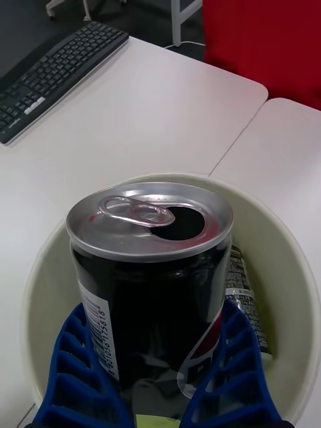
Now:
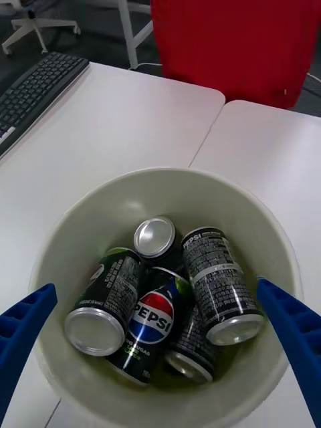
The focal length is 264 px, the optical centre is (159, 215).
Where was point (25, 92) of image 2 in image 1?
[59, 62]
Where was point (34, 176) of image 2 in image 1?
[57, 151]
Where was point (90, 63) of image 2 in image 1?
[130, 37]
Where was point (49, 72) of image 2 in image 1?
[86, 43]
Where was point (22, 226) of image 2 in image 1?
[39, 202]
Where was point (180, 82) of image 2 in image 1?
[223, 70]
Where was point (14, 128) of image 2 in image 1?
[43, 99]
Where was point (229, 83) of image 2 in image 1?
[275, 77]
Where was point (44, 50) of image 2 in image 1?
[86, 17]
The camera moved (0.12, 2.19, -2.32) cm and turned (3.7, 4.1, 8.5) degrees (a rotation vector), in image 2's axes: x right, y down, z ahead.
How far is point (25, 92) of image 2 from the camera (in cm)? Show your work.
Match in image 1: (59, 62)
Lens distortion: small
Without the rotation = (59, 62) rotated by (-3.7, -4.1, -8.5) degrees = (20, 97)
Disparity in x = 20 − 25 = -5 px, too small to triangulate
Depth ≈ 67.7 cm
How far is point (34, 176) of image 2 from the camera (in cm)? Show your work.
Match in image 1: (57, 151)
Lens distortion: small
Without the rotation = (57, 151) rotated by (-3.7, -4.1, -8.5) degrees = (29, 184)
Disparity in y = 184 − 176 = 8 px, too small to triangulate
Depth ≈ 56.5 cm
